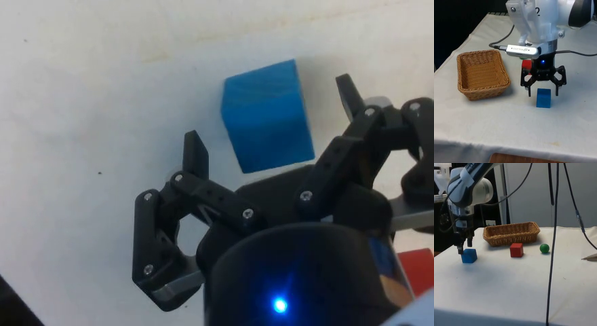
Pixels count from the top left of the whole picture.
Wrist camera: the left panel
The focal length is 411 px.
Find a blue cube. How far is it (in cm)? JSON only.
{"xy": [267, 114], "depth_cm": 24.3}
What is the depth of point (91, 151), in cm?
33.3
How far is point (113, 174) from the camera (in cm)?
34.5
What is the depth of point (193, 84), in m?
0.292
